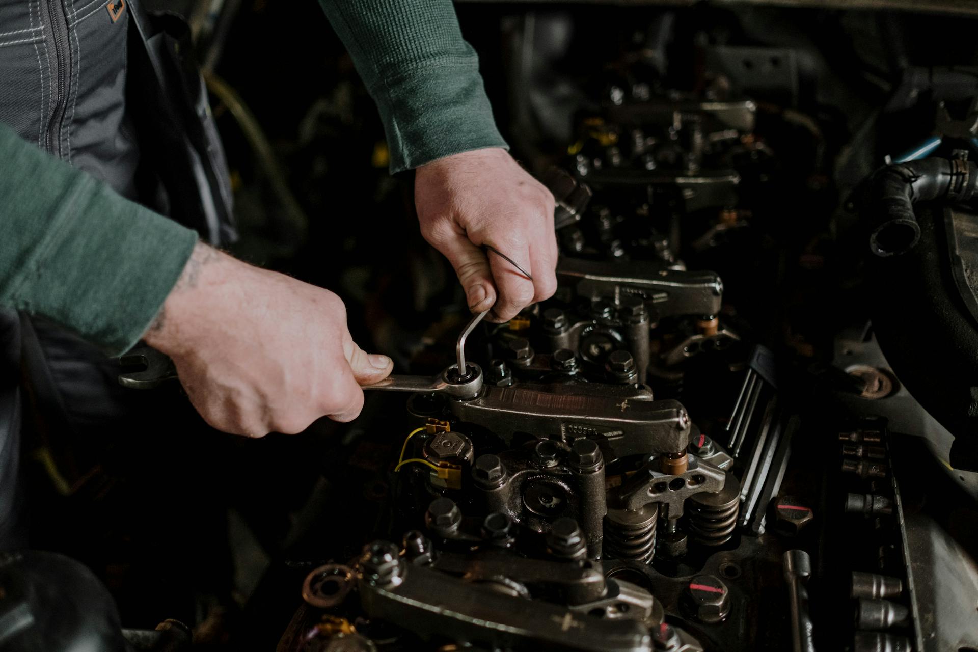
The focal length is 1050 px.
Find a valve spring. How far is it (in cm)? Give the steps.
Pixel: (714, 514)
Opposite edges: (697, 542), (735, 480)
Size in the image = √((735 − 697)² + (542 − 480)²) = 73 px
True size ≈ 4.3 cm
Depth = focal length × true size ÷ size in the image = 1050 × 4.3 ÷ 73 = 61.8 cm
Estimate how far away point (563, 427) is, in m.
0.596
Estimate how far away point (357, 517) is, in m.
0.670
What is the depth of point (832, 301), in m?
0.804
